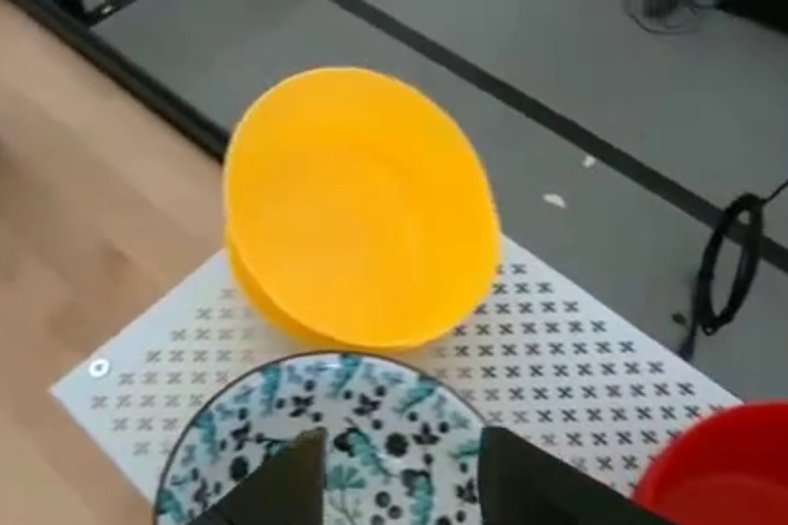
1. Is the tilted yellow bowl @ (361, 210) within the 40 cm mark from the gripper's fingertips when measured in a straight line? Answer yes or no.
Yes.
2. Toward which side of the frame must the tilted yellow bowl @ (361, 210) be moved to get to the red bowl @ (781, 506)? Say left or right.
Right.
3. State whether the red bowl @ (781, 506) lies to the right or left of the white rack @ (582, 344) as seen in the image.
Right.
4. Hey, in this wrist-cam shot, is the red bowl @ (781, 506) down or up from the tilted yellow bowl @ (361, 210)?
Down.
